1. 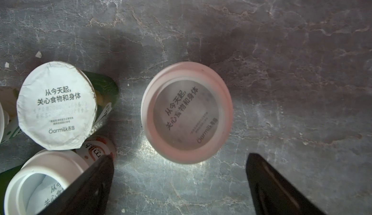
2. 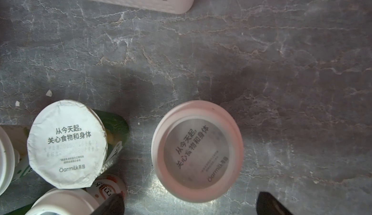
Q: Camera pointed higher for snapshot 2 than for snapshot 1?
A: yes
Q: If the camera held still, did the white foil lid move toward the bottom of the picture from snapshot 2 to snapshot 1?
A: no
